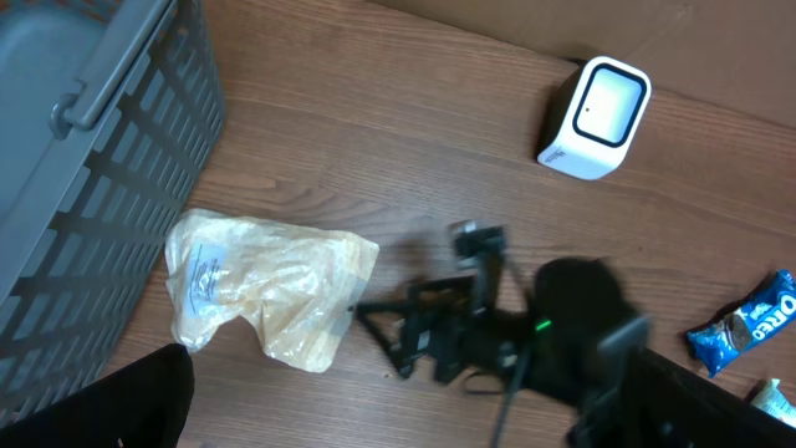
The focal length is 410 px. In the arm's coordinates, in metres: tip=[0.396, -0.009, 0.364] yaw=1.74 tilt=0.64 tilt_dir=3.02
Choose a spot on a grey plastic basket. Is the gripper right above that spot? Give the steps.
Grey plastic basket: at (112, 100)
Spot straight below the gripper: (329, 305)
Gap right in the picture ≈ -0.118 m
Gap up in the picture ≈ 0.106 m
Picture right, in the arm's axes = (cos(yaw), sin(yaw)) = (cos(1.74), sin(1.74)) = (-0.168, 0.986)
Picture up, in the arm's axes = (-sin(yaw), cos(yaw)) = (-0.986, -0.168)
Move = gap right × picture right + gap up × picture up = -0.118 × (-0.168, 0.986) + 0.106 × (-0.986, -0.168) = (-0.085, -0.134) m
Goal = tip + move = (0.396, -0.009) + (-0.085, -0.134) = (0.311, -0.143) m
Length of the move = √((-0.085)² + (-0.134)²) = 0.159 m
Lined up (within 0.02 m)? 0.159 ≥ 0.02, so no
